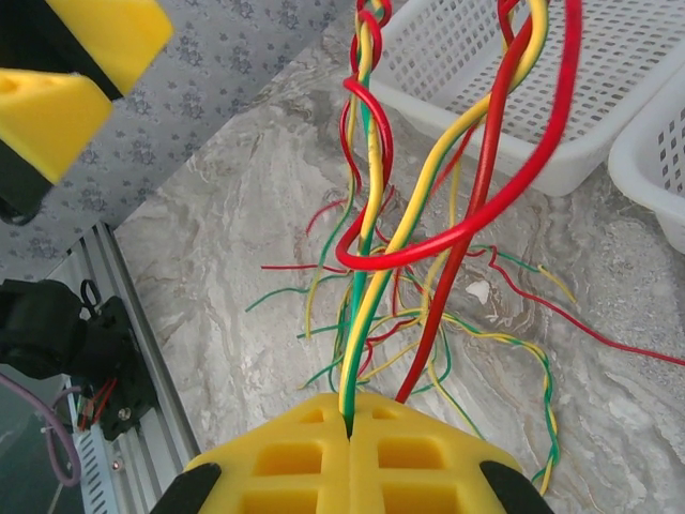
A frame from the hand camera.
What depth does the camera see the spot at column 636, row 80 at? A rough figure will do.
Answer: 0.38 m
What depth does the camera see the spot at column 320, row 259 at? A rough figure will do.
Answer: 0.45 m
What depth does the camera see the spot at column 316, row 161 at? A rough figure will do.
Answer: 0.54 m
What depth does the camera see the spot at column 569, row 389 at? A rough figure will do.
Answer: 0.29 m
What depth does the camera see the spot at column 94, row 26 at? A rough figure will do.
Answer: 0.21 m
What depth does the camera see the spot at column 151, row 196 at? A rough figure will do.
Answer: 0.68 m
